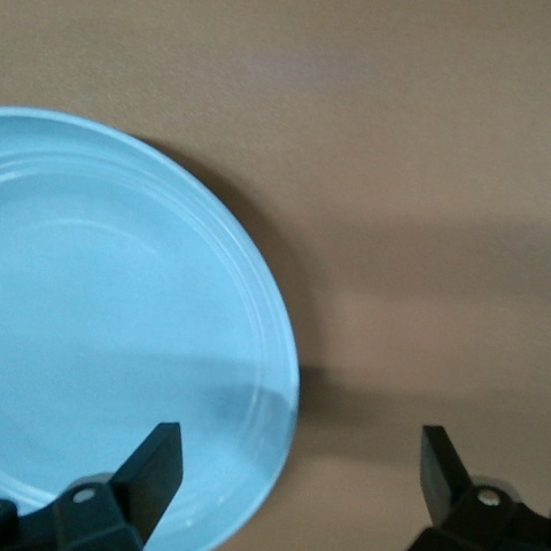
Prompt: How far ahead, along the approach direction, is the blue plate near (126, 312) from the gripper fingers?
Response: ~1.0 inches

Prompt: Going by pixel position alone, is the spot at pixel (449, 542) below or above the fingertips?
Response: below

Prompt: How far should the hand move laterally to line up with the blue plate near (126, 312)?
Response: 2.9 inches left

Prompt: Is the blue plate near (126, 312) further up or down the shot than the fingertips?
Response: up

